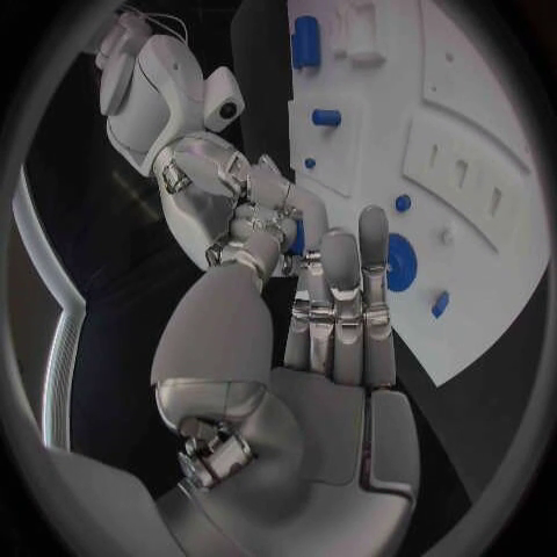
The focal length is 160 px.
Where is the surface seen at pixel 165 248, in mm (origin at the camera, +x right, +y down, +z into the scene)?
(-986, -202, 1122)

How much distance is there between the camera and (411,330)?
16.9cm

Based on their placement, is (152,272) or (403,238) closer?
(403,238)

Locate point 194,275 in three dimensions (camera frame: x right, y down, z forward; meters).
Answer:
(-0.542, -0.015, 0.900)

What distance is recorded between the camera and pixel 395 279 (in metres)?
0.160

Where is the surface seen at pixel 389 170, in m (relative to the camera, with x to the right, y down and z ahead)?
(0.118, -0.095, 0.133)

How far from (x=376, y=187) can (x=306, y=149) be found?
0.127 meters

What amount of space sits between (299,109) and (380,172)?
0.153 metres

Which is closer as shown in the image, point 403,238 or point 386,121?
point 386,121

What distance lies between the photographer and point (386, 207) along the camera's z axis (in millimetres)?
155

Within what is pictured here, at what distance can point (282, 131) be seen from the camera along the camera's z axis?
0.277 metres

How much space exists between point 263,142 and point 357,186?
30.0 centimetres

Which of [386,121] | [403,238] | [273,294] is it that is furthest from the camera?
[273,294]

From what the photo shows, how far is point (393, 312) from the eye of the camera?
7.49 inches

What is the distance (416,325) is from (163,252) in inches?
59.53

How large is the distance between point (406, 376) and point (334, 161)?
28.4 centimetres

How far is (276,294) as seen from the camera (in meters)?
0.768

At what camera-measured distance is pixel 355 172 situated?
0.172m

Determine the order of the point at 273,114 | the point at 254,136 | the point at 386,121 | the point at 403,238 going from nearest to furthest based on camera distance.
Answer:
the point at 386,121, the point at 403,238, the point at 273,114, the point at 254,136

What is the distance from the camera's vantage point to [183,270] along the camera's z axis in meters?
0.940

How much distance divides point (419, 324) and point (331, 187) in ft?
0.647

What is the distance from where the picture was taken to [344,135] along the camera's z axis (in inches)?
6.14
